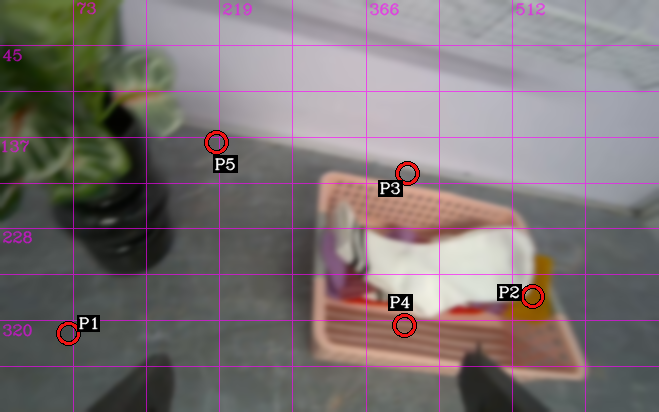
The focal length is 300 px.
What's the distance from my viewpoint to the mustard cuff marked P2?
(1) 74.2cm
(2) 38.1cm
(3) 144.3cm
(2)

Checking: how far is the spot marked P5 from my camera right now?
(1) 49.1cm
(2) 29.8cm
(1)

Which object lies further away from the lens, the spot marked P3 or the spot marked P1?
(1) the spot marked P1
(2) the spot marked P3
(2)

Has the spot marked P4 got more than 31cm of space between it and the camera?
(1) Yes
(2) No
(1)

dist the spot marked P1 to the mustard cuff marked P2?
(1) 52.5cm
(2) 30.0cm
(1)

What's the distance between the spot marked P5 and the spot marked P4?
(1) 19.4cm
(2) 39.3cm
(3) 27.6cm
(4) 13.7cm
(2)

